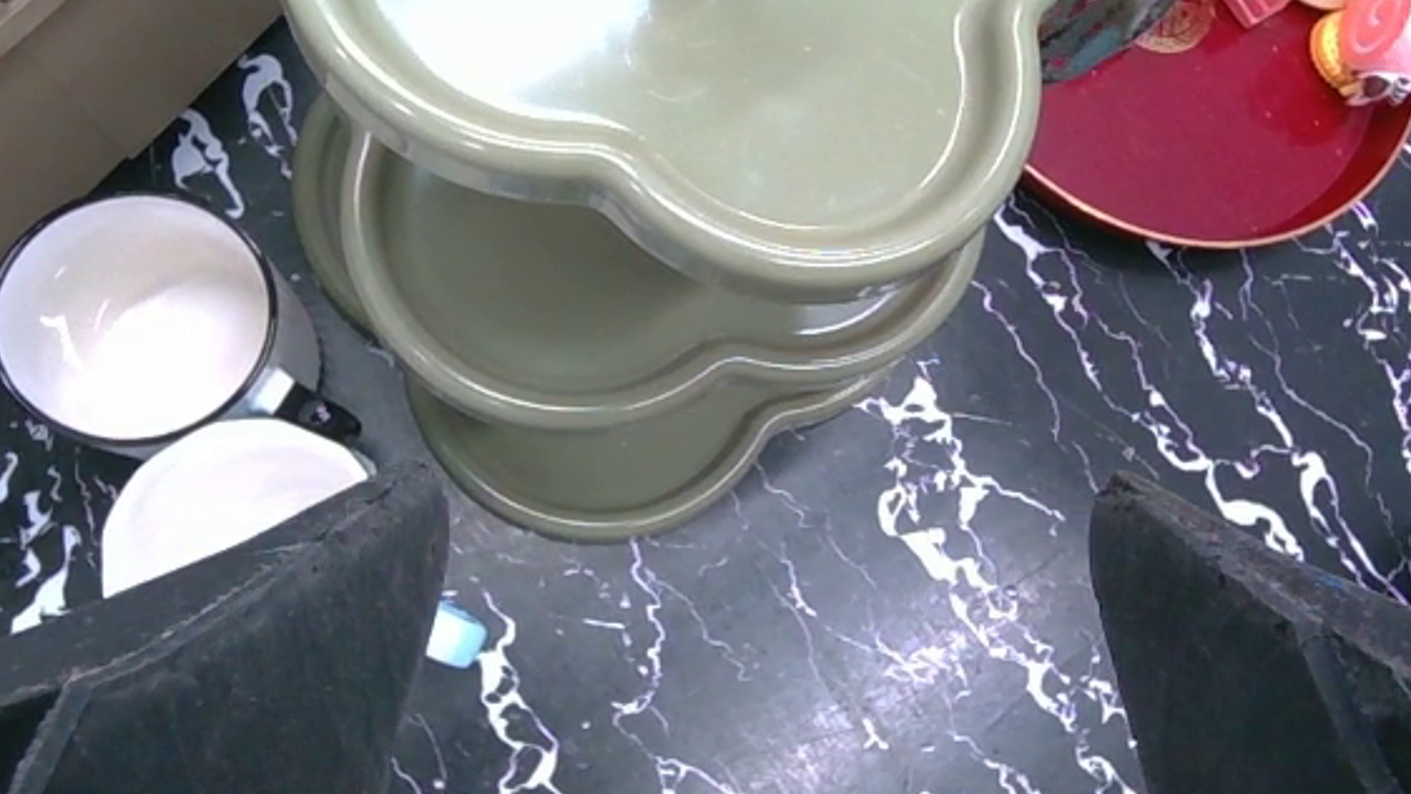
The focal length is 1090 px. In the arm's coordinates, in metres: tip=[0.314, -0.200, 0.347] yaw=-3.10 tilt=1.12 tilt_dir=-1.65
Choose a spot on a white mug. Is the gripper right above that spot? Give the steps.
White mug: pixel (139, 312)
Spot straight below the gripper: (592, 566)
Error right in the image ≈ -0.166 m
Error up in the image ≈ 0.083 m
Image right, in the arm's axes = (cos(yaw), sin(yaw)) = (cos(-3.10), sin(-3.10)) = (-0.999, -0.042)
Image up, in the arm's axes = (-sin(yaw), cos(yaw)) = (0.042, -0.999)
Move = error right × image right + error up × image up = -0.166 × (-0.999, -0.042) + 0.083 × (0.042, -0.999) = (0.169, -0.076) m
New position = tip + move = (0.314, -0.200) + (0.169, -0.076) = (0.483, -0.276) m
Distance to move = √(0.169² + (-0.076)²) = 0.185 m
Lined up (within 0.02 m)? 0.185 ≥ 0.02, so no
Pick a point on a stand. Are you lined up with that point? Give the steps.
Stand: pixel (691, 16)
Spot straight below the gripper: (592, 566)
Error right in the image ≈ 0.002 m
Error up in the image ≈ 0.120 m
Image right, in the arm's axes = (cos(yaw), sin(yaw)) = (cos(-3.10), sin(-3.10)) = (-0.999, -0.042)
Image up, in the arm's axes = (-sin(yaw), cos(yaw)) = (0.042, -0.999)
Move = error right × image right + error up × image up = 0.002 × (-0.999, -0.042) + 0.120 × (0.042, -0.999) = (0.003, -0.120) m
New position = tip + move = (0.314, -0.200) + (0.003, -0.120) = (0.317, -0.320) m
Distance to move = √(0.003² + (-0.120)²) = 0.120 m
Lined up (within 0.02 m)? 0.120 ≥ 0.02, so no
